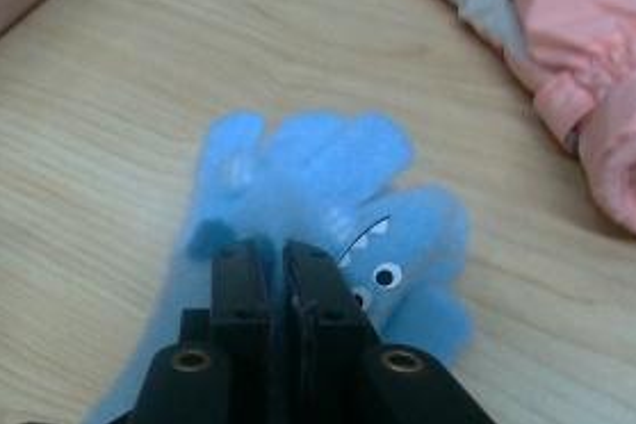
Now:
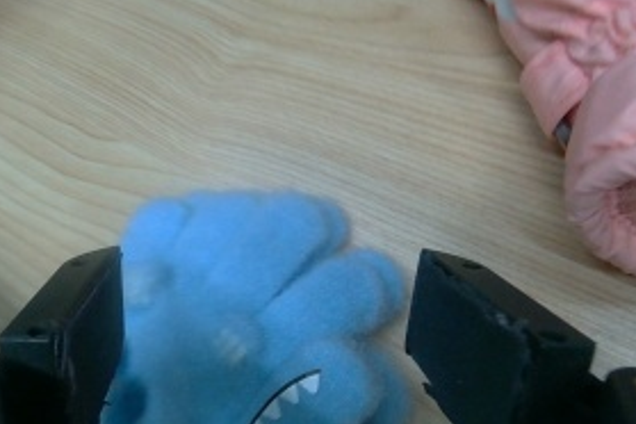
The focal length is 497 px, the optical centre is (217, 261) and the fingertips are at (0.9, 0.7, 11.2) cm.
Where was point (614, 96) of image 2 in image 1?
[625, 103]
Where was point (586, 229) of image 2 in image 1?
[610, 196]
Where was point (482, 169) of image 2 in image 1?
[507, 167]
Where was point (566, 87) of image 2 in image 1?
[575, 103]
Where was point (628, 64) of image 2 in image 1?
[629, 84]
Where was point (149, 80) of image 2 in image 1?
[215, 94]
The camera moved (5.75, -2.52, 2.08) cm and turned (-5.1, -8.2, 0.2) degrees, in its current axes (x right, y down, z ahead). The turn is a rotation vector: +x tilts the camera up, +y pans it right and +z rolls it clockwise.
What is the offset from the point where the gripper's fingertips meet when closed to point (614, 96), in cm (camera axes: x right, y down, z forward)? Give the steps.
In image 1: (625, 103)
Lens distortion: small
With the camera's turn undone = (625, 103) rotated by (5.1, 8.2, -0.2) degrees = (780, 23)
Parallax in x = 780 - 614 = 166 px
Pixels from centre = 780 - 217 = 563 px
Depth = (focal length · move right - pixels from centre · move ahead) / parallax = (497 · 5.75 - 563 · 2.08) / 166 = (2857.75 - 1171.04) / 166 = 1686.71 / 166 = 10.2 cm
Right of the camera = (x - centre x) · depth / focal length = (614 - 217) · 10.2 / 497 = 8.1 cm
Down from the camera = (y - centre y) · depth / focal length = (96 - 261) · 10.2 / 497 = -3.4 cm
Offset = (right, down, depth) - fingertips = (8.1, -3.4, 10.2) - (0.9, 0.7, 11.2) = (7.2, -4.1, -1.0) cm
Between the fingers? no
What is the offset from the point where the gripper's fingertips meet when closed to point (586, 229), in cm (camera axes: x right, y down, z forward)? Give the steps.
In image 1: (610, 196)
Lens distortion: small
With the camera's turn undone = (610, 196) rotated by (5.1, 8.2, -0.2) degrees = (750, 136)
Parallax in x = 750 - 586 = 164 px
Pixels from centre = 750 - 217 = 533 px
Depth = (focal length · move right - pixels from centre · move ahead) / parallax = (497 · 5.75 - 533 · 2.08) / 164 = (2857.75 - 1108.64) / 164 = 1749.11 / 164 = 10.7 cm
Right of the camera = (x - centre x) · depth / focal length = (586 - 217) · 10.7 / 497 = 7.9 cm
Down from the camera = (y - centre y) · depth / focal length = (229 - 261) · 10.7 / 497 = -0.7 cm
Offset = (right, down, depth) - fingertips = (7.9, -0.7, 10.7) - (0.9, 0.7, 11.2) = (7.0, -1.4, -0.5) cm
Between the fingers? no
